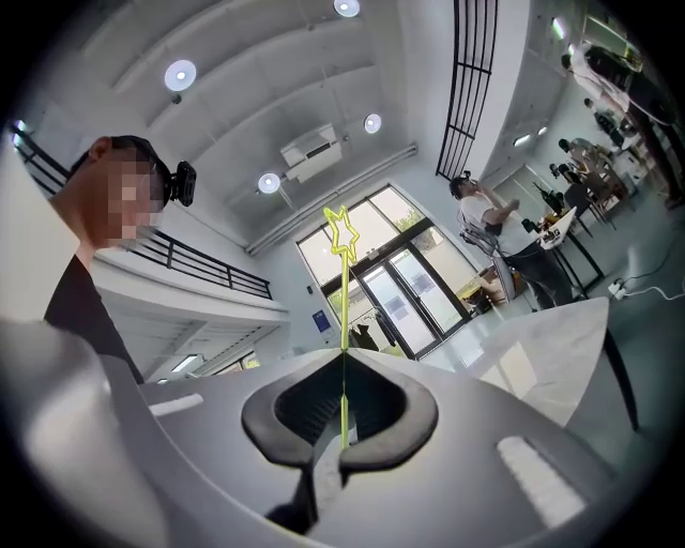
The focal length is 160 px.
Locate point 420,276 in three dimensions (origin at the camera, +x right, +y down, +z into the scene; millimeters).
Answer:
(1776, 175, 3630)

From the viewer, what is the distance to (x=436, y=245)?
375.7 cm

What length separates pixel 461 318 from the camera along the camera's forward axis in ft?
10.14

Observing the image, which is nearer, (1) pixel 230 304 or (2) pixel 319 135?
(1) pixel 230 304

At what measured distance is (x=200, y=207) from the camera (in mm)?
2856

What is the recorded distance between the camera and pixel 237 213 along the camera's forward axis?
4.25 m

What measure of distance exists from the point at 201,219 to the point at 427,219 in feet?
18.36

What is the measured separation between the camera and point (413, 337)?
324.2 centimetres

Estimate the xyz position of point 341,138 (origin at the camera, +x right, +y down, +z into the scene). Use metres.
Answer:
(-0.093, -3.863, 4.017)

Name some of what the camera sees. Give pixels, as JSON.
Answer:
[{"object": "stick", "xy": [344, 322]}, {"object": "star", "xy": [340, 230]}]

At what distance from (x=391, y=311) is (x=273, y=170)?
4.87 meters

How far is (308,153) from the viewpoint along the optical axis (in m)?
2.94

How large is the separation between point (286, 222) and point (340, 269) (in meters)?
1.96

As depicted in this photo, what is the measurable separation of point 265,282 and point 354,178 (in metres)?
3.75

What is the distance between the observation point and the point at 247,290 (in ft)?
10.71

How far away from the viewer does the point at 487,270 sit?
2.79 meters

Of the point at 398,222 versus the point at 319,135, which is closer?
the point at 319,135

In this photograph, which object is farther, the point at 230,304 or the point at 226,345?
the point at 226,345
